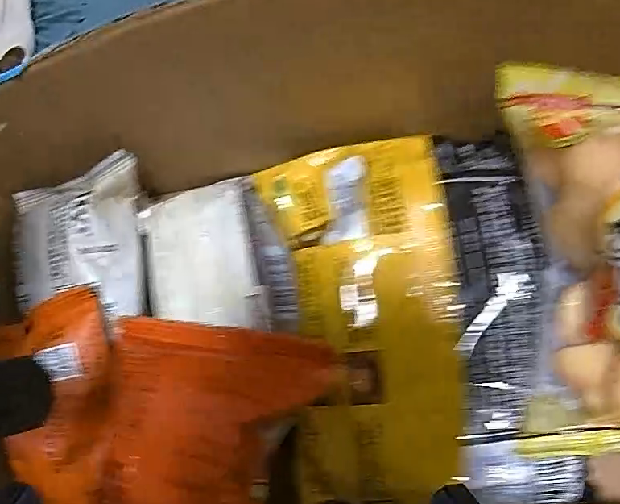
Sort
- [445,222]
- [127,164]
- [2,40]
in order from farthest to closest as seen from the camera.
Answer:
[2,40], [127,164], [445,222]

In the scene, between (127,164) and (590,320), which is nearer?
(590,320)

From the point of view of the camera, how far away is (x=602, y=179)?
12.8 centimetres

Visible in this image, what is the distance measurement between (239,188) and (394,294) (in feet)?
0.255

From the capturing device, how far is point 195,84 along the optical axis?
169 millimetres

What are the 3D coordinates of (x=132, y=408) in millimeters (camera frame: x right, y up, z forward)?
(-54, -47, 139)

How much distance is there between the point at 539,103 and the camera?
0.136 m

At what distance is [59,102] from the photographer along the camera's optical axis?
0.558ft

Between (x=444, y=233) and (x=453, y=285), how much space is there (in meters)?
0.017

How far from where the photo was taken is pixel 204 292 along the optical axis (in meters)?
0.183

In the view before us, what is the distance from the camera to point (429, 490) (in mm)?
142

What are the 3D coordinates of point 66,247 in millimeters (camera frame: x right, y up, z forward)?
(-100, 5, 189)

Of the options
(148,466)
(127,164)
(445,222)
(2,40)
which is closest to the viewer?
(148,466)

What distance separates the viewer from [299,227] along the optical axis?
0.185 m

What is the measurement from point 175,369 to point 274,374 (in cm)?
3.1

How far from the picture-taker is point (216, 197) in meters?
0.196

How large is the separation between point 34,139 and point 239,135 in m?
0.088

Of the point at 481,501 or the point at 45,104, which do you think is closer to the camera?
the point at 481,501

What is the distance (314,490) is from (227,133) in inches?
5.40

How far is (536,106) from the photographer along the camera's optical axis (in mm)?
136

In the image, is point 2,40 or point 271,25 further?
point 2,40

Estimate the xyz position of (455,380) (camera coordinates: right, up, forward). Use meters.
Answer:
(0.046, -0.038, 0.146)

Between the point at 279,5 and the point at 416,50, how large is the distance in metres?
0.045
